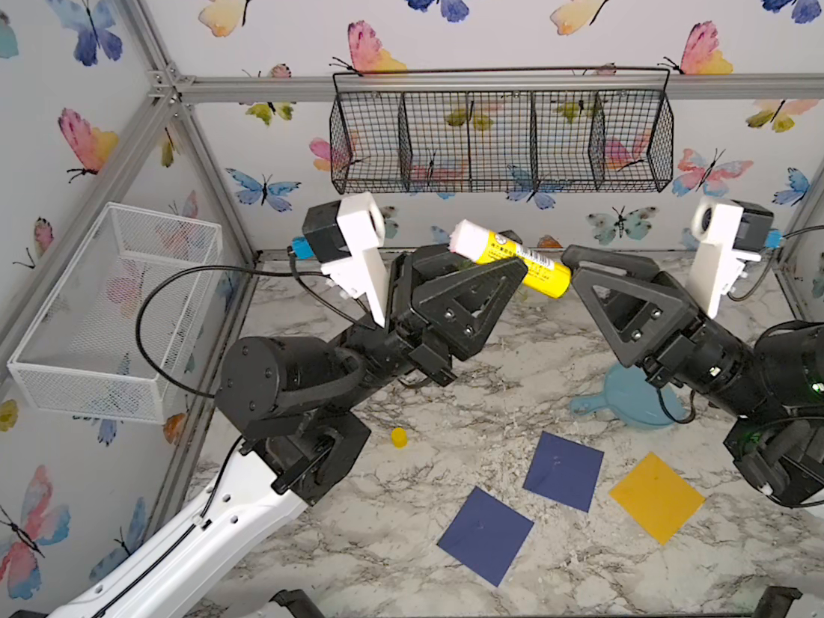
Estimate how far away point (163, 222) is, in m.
0.777
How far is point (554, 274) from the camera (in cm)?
40.9
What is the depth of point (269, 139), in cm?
104.5
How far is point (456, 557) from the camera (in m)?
0.840
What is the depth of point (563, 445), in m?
0.957
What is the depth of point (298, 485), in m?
0.444
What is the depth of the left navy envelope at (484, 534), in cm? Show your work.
Physical span ≈ 11.0 cm
Edge pixels: (454, 514), (515, 554)
Span in pixels = sqrt((515 - 454)^2 + (554 - 514)^2) = 73 px
Focal length ≈ 560 px
Depth = focal length * physical span / span in pixels = 560 * 11.0 / 73 = 84.4 cm
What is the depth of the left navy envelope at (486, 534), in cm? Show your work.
Physical span ≈ 10.7 cm
Edge pixels: (466, 565), (507, 504)
Span in pixels = sqrt((507 - 466)^2 + (565 - 504)^2) = 73 px
Depth = focal length * physical span / span in pixels = 560 * 10.7 / 73 = 82.1 cm
